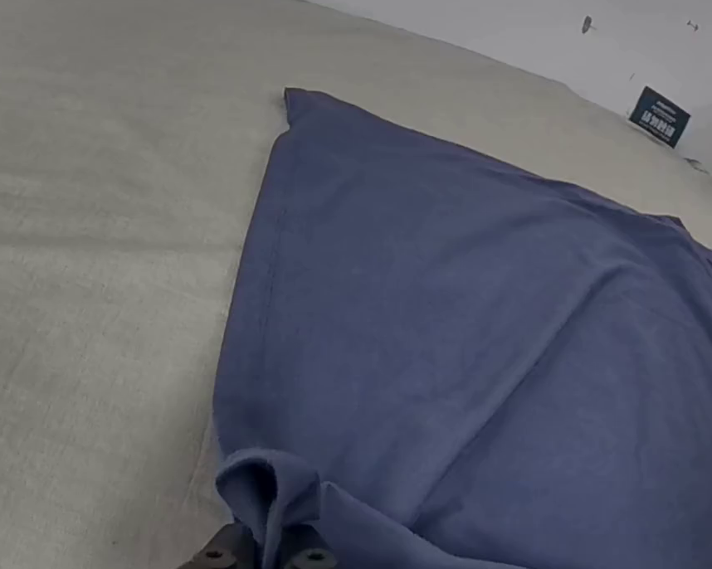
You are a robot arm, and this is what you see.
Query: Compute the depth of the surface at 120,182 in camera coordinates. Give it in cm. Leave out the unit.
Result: 27.7
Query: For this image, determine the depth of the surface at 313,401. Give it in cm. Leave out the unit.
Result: 21.0
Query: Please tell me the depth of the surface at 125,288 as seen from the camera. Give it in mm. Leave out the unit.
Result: 220
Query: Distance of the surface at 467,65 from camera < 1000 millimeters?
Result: yes
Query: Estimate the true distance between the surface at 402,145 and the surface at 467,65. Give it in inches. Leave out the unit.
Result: 20.0
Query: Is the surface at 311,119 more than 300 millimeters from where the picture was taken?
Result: yes
